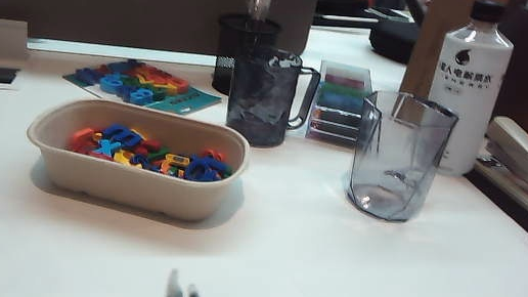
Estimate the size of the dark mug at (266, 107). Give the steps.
Actual size ≈ 11.7 cm
Endpoints: (256, 145), (283, 50)
Size in the image = √((283 - 256)² + (145 - 50)²) = 99 px
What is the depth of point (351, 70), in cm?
70.1
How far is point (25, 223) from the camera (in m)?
0.359
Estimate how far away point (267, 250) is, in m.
0.371
